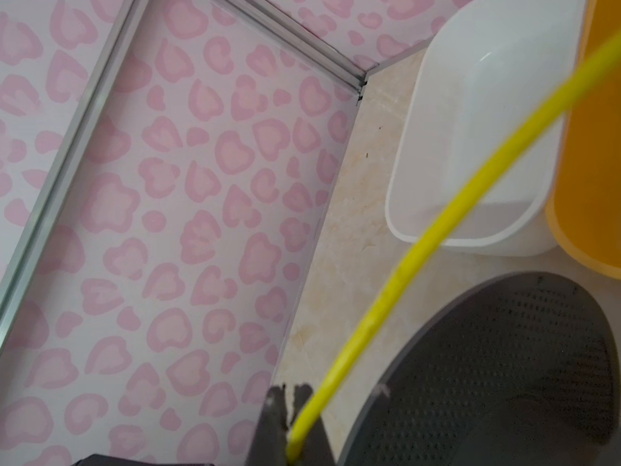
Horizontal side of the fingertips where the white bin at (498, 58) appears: right
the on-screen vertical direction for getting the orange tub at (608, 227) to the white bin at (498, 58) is up
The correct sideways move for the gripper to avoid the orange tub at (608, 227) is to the left.
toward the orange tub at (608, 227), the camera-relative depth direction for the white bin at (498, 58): closer
